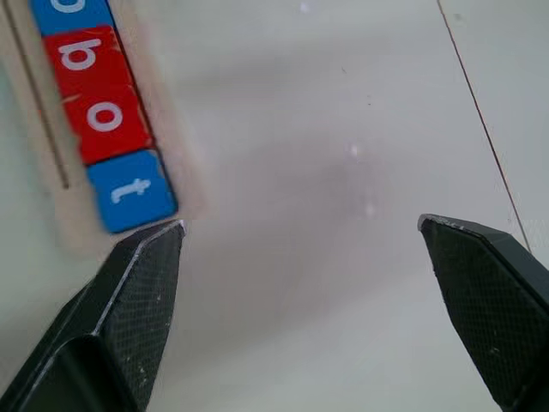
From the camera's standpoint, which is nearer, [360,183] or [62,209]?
[62,209]

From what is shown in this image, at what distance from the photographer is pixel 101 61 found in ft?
0.489

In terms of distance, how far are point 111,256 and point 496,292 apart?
3.15 inches

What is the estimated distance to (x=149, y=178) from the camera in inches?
5.75

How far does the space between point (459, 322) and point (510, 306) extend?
20 millimetres

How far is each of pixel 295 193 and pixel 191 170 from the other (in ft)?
0.174

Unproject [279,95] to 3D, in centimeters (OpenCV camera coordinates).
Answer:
(0.5, -5.8, 18.0)

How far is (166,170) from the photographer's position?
0.497 feet

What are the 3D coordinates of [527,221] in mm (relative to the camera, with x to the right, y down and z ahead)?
(163, 10, 211)

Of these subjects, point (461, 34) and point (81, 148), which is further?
point (461, 34)

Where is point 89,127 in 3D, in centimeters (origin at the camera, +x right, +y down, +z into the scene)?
(-7.7, -3.3, 14.3)

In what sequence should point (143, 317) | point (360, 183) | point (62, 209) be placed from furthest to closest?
point (360, 183) > point (62, 209) > point (143, 317)

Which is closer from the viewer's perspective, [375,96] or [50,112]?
[50,112]

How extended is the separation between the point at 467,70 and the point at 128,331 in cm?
24.4

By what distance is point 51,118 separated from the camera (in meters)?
0.143

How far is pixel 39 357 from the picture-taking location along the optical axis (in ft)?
0.176

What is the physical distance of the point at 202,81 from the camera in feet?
0.555

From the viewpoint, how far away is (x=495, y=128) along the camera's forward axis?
21.5cm

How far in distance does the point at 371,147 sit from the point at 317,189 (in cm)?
4.2

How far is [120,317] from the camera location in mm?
62

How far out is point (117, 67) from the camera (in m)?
0.151

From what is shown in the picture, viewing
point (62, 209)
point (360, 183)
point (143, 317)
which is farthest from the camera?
point (360, 183)

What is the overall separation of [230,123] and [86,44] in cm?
7.2
